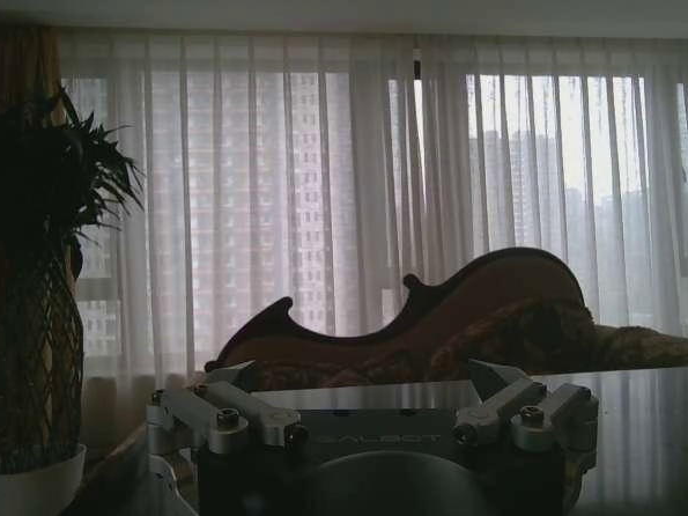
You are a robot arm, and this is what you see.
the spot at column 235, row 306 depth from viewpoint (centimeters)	246
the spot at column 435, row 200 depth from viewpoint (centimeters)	264
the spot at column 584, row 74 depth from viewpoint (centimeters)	278
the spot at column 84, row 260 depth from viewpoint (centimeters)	240
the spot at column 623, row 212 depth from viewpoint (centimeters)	276
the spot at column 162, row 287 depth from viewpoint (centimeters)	242
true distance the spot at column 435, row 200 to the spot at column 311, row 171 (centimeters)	73
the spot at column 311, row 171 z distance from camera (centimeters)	254
